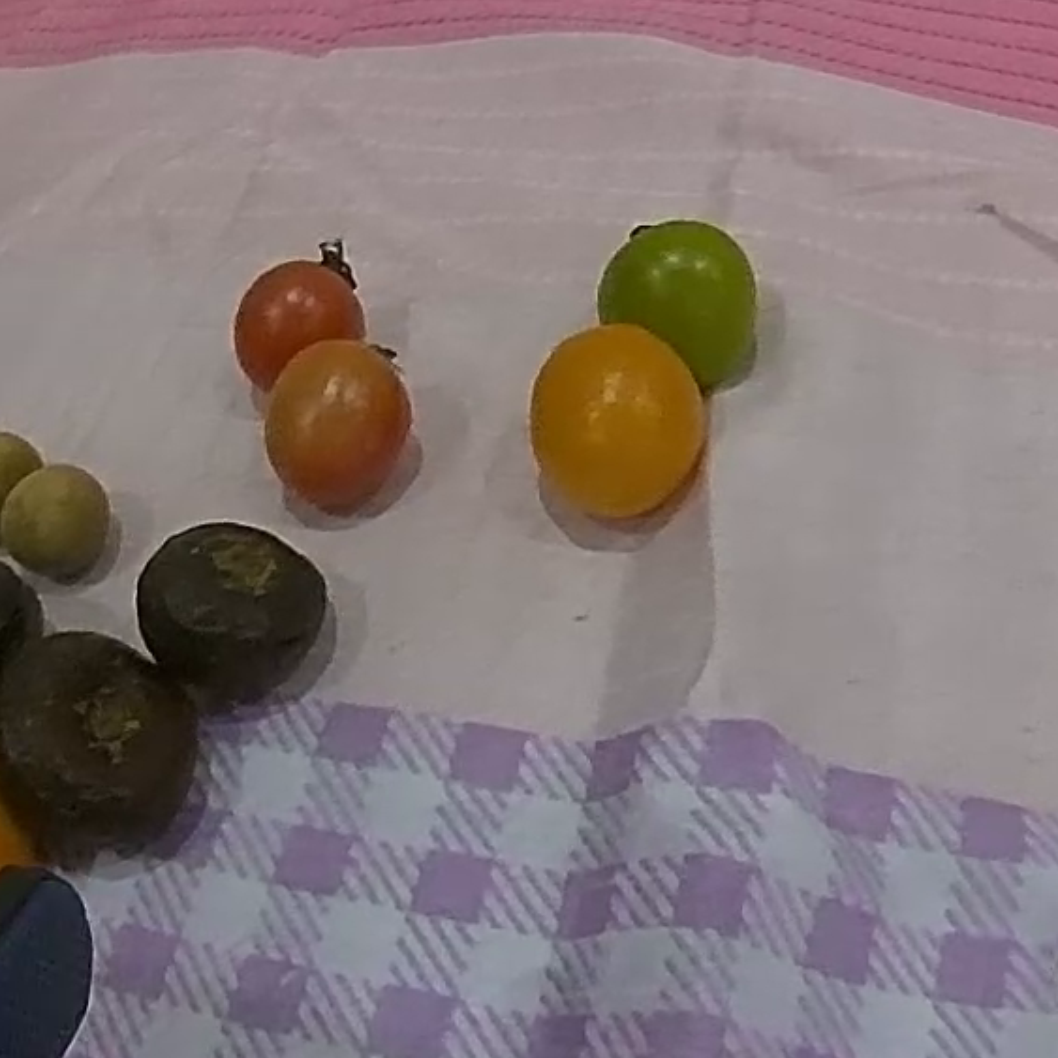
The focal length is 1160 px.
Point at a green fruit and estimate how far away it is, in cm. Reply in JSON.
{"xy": [679, 280], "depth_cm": 24.3}
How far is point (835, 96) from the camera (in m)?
0.337
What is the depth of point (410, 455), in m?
0.257
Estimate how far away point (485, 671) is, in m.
0.222
